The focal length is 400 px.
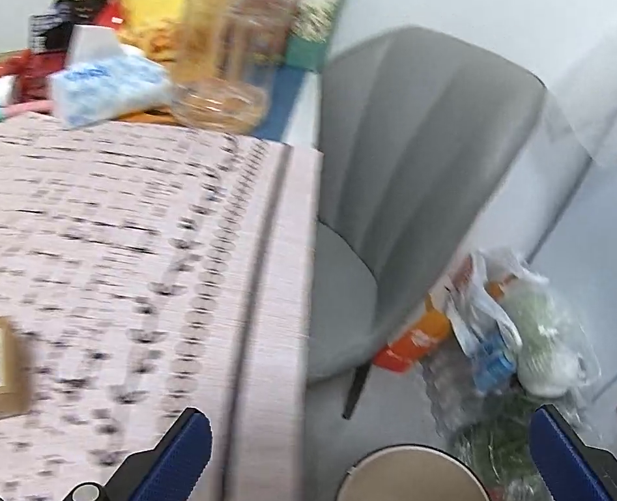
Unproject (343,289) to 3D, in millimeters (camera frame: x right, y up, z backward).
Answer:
(63, -70, -717)

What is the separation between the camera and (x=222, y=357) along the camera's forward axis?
8.40 inches

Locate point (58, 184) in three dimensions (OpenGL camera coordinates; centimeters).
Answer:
(-22.6, 6.6, -30.7)

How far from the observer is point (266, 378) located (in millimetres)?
210

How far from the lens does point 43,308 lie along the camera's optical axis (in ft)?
0.684

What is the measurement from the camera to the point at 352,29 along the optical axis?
76.0 centimetres

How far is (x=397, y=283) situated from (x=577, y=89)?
2.151ft

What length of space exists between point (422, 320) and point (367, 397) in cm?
26.9

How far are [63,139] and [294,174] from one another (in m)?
0.263

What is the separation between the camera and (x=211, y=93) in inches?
16.44

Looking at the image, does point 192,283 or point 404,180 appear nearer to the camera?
point 192,283

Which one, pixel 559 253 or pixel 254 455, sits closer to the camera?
pixel 254 455

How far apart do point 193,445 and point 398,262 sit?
0.597 meters

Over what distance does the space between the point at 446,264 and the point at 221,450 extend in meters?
0.467

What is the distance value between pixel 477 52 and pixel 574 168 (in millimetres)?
516

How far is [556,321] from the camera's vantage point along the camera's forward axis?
2.490 feet

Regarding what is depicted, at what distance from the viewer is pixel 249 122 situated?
0.449 m

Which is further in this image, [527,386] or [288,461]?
[527,386]

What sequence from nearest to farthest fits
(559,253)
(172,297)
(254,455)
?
1. (254,455)
2. (172,297)
3. (559,253)

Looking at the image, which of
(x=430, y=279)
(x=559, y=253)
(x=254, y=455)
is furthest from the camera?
(x=559, y=253)

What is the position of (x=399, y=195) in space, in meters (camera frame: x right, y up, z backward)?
(0.161, 0.100, -0.706)

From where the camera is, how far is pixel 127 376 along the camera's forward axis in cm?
19.0

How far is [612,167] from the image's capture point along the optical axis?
766 mm
